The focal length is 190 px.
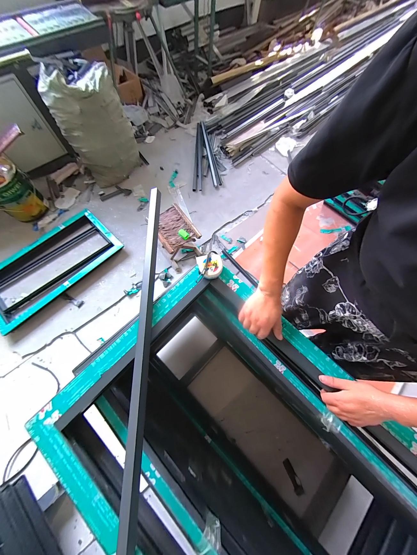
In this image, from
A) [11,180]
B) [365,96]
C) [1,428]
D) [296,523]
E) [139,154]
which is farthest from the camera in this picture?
[139,154]

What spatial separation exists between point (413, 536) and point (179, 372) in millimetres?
1142

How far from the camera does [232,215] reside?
164.2 cm

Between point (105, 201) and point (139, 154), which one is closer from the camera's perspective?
point (105, 201)

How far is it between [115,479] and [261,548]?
499mm

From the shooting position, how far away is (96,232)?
58.92 inches

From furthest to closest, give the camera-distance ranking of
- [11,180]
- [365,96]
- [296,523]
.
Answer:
[11,180], [296,523], [365,96]

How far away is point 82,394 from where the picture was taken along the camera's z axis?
16.59 inches

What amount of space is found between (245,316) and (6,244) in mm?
1909

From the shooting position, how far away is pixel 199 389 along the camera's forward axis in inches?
43.68

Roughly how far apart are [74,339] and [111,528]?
1091 mm

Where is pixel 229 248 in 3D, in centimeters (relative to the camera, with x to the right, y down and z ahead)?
(16.6, -23.3, 150.0)

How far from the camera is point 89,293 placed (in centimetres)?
131.0

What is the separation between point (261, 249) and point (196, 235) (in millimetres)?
564

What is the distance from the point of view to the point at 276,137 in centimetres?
195.7

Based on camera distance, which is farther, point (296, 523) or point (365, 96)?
point (296, 523)

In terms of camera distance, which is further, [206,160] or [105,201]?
[206,160]

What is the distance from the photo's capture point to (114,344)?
18.15 inches

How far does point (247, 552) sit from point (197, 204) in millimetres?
1816

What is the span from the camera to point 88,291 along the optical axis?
4.340ft

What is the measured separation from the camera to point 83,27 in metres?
1.23

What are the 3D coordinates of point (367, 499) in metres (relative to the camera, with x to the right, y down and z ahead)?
(0.770, 1.073, 0.900)

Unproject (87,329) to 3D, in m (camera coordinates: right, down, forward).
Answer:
(-0.786, 0.338, 1.213)
